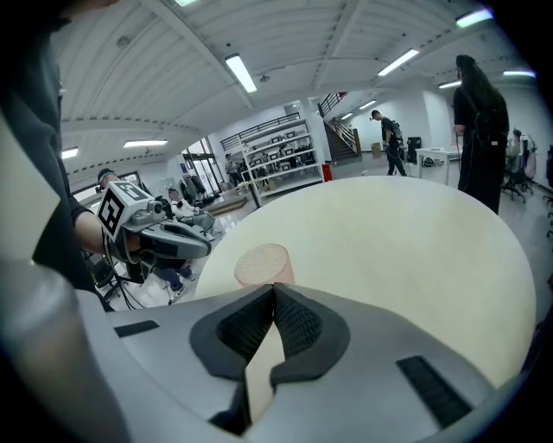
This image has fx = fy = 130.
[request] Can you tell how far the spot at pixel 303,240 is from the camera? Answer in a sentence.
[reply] The spot at pixel 303,240 appears at a camera distance of 37 cm.
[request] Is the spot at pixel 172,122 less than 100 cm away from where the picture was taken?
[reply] no
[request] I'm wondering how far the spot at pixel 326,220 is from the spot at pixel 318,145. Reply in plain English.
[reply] Straight-line distance, the spot at pixel 318,145 to the spot at pixel 326,220: 384 cm.
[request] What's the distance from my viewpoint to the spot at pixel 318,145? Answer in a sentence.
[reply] The distance from the camera to the spot at pixel 318,145 comes out to 343 cm.
